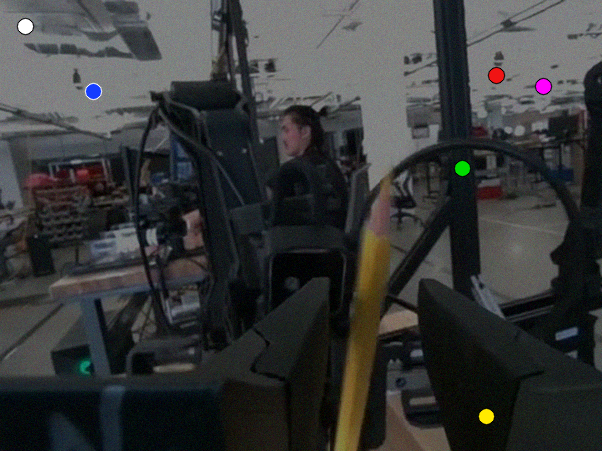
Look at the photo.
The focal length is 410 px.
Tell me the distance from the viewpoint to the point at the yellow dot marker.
0.06 m
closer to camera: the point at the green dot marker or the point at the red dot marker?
the point at the green dot marker
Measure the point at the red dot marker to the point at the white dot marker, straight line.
5.21 m
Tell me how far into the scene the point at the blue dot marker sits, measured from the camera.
4.92 m
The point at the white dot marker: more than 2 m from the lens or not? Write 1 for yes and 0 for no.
1
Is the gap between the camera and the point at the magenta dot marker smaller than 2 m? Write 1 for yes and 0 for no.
0
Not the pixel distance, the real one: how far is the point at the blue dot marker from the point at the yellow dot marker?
5.64 m
